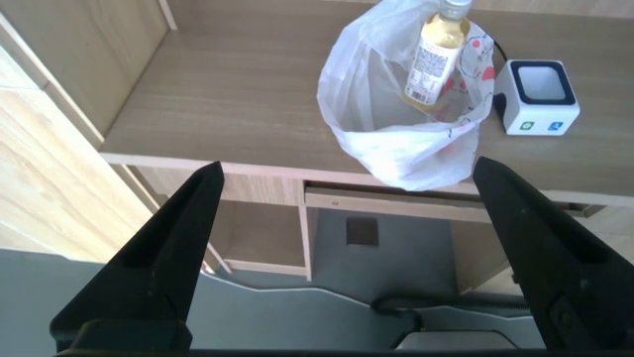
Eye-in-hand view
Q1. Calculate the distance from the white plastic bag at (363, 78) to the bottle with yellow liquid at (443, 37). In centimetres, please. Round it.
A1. 16

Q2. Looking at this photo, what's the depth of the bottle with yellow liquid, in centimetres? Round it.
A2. 45

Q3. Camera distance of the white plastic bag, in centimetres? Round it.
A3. 57

